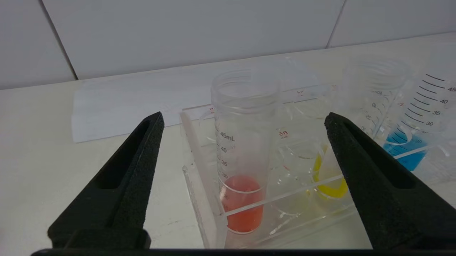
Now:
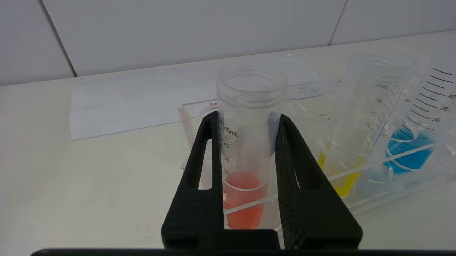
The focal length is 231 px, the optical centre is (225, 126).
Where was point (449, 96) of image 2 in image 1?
[442, 101]
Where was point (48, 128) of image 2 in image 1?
[50, 132]
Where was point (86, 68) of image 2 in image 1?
[87, 70]
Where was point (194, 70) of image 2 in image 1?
[193, 74]
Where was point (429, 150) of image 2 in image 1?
[423, 152]
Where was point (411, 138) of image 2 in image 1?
[405, 141]
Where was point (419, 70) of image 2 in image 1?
[414, 73]
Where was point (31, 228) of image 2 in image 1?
[35, 231]
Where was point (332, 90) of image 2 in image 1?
[330, 93]
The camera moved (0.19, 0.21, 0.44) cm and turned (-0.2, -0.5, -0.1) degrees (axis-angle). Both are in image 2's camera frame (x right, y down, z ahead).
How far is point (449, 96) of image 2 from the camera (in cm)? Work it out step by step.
Match in image 1: (442, 101)
Lens distortion: small
Without the rotation = (442, 101) rotated by (0.2, 0.5, 0.1) degrees = (446, 100)
Parallax in y = 100 - 96 = 4 px, too small to triangulate
Depth ~ 14.5 cm
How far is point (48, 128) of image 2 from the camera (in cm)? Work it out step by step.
Match in image 1: (50, 132)
Lens distortion: small
Without the rotation = (50, 132) rotated by (0.2, 0.5, 0.1) degrees = (53, 131)
Parallax in x = 53 - 48 = 5 px, too small to triangulate
Depth ~ 23.0 cm
